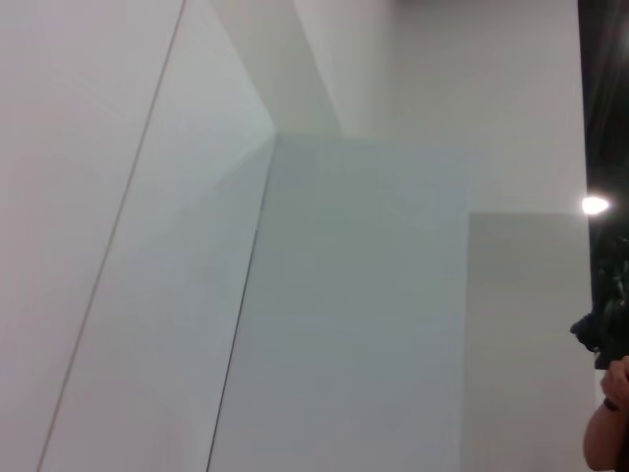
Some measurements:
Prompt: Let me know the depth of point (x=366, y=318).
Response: 101.5 cm

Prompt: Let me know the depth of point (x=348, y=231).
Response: 108.2 cm

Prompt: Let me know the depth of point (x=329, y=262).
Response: 106.3 cm

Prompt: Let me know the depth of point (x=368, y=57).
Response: 202.5 cm

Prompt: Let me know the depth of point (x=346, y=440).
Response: 94.5 cm

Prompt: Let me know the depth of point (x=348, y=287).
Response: 104.0 cm

